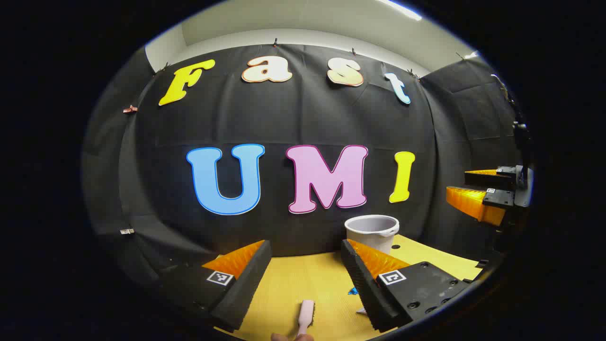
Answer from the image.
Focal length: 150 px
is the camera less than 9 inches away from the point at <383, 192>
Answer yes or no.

no

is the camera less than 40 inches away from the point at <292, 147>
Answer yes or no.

yes

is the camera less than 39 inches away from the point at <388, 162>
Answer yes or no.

yes

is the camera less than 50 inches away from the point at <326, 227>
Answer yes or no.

yes

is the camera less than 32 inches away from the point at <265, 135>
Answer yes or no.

yes

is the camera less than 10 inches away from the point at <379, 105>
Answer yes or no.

no

